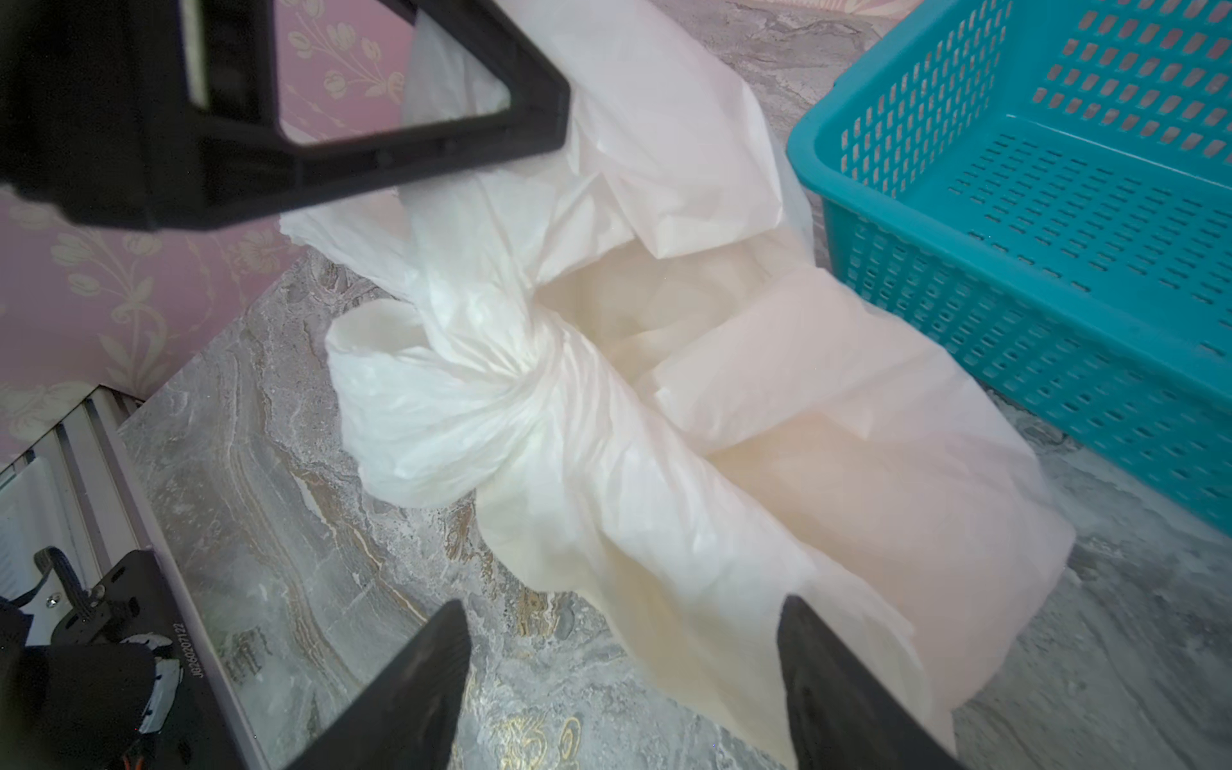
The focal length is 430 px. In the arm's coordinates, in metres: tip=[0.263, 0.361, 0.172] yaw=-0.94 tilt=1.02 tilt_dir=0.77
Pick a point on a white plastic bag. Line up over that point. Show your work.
White plastic bag: at (489, 373)
Where the gripper would land: (682, 642)
Gap right in the picture ≈ -0.029 m
Gap up in the picture ≈ 0.051 m
Picture right, in the arm's axes = (cos(yaw), sin(yaw)) = (cos(-0.94), sin(-0.94)) = (0.590, -0.808)
Picture up, in the arm's axes = (-sin(yaw), cos(yaw)) = (0.808, 0.590)
Move = gap right × picture right + gap up × picture up = -0.029 × (0.590, -0.808) + 0.051 × (0.808, 0.590) = (0.024, 0.054) m
Goal = tip + move = (0.263, 0.361) + (0.024, 0.054) = (0.287, 0.415) m
Distance to move = √(0.024² + 0.054²) = 0.059 m
Lined up already (within 0.02 m)? 0.059 ≥ 0.02, so no
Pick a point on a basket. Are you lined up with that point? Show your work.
Basket: at (1011, 153)
Where the gripper would land: (682, 642)
Gap right in the picture ≈ 0.263 m
Gap up in the picture ≈ 0.296 m
Picture right, in the arm's axes = (cos(yaw), sin(yaw)) = (cos(-0.94), sin(-0.94)) = (0.590, -0.808)
Picture up, in the arm's axes = (-sin(yaw), cos(yaw)) = (0.808, 0.590)
Move = gap right × picture right + gap up × picture up = 0.263 × (0.590, -0.808) + 0.296 × (0.808, 0.590) = (0.394, -0.038) m
Goal = tip + move = (0.263, 0.361) + (0.394, -0.038) = (0.657, 0.323) m
Distance to move = √(0.394² + (-0.038)²) = 0.396 m
Lined up (within 0.02 m)? 0.396 ≥ 0.02, so no
